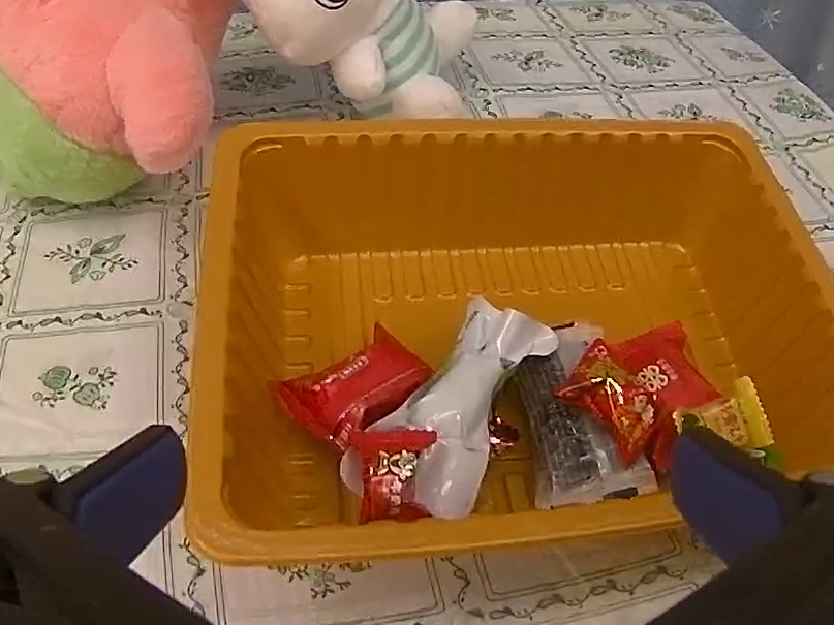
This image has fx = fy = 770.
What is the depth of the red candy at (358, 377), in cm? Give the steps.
Physical span: about 5.3 cm
Edges: (300, 424), (401, 344)
Span in the image = sqrt((401 - 300)^2 + (424 - 344)^2) = 129 px
Distance = focal length * physical span / span in the image = 770 * 5.3 / 129 = 31.6 cm
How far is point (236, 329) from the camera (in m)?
0.278
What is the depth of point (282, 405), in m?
0.300
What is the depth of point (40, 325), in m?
0.340
